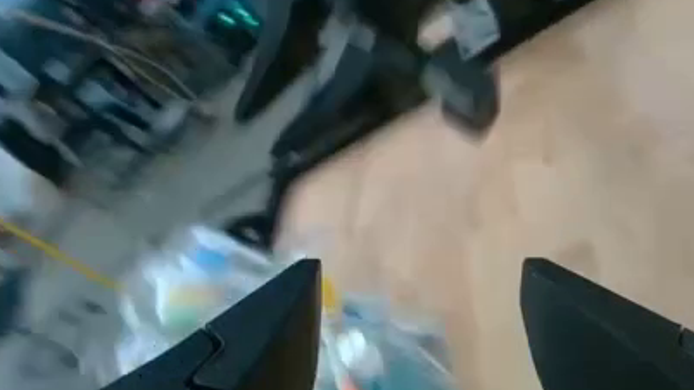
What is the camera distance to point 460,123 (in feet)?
0.913

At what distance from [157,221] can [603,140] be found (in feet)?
11.891

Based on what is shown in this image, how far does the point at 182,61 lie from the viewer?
4720 mm

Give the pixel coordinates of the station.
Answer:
(327,347)

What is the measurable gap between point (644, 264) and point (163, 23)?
15.845 ft

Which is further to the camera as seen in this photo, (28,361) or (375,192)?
(28,361)

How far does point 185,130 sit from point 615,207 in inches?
179.75

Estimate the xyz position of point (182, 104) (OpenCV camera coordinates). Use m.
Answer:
(-1.396, -0.773, 4.783)

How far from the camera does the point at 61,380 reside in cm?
312.4

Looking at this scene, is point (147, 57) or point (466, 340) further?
point (147, 57)

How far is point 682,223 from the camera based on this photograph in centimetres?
32.8

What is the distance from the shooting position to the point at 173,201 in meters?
3.771

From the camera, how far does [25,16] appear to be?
4.391 metres

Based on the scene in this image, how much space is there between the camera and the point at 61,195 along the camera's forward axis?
4.847 meters

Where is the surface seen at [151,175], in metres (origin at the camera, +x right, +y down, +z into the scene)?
(-1.558, -0.162, 4.511)

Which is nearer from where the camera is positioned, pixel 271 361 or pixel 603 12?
pixel 271 361

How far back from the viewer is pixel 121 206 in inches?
178.59

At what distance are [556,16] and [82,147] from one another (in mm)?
4888
